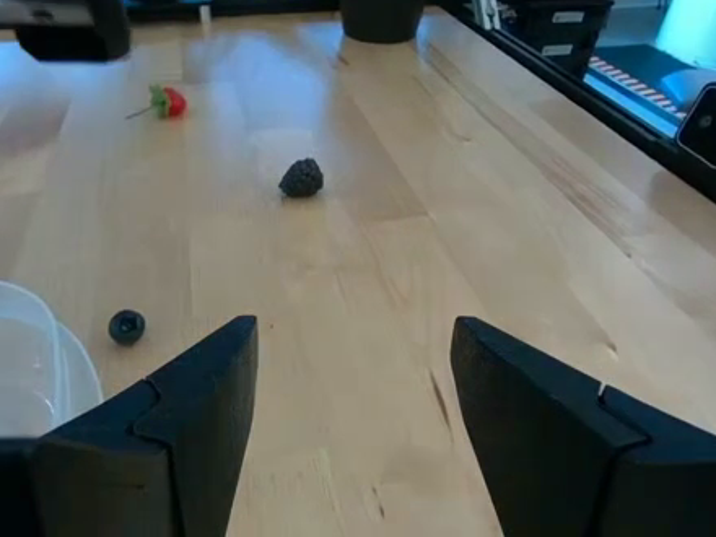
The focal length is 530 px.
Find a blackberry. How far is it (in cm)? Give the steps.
Position in the image: (301, 178)
Endpoints: (282, 178), (323, 178)
Apparent span = 323 - 282 = 41 px
Actual span ≈ 2.6 cm
Distance from the camera = focal length · actual span / apparent span = 530 · 2.6 / 41 = 33.6 cm
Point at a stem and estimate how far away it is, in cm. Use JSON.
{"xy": [158, 103], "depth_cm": 41.9}
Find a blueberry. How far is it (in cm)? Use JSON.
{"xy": [124, 327], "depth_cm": 23.9}
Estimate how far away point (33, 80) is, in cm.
47.7
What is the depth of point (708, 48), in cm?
209.5
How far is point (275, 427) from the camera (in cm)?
20.6
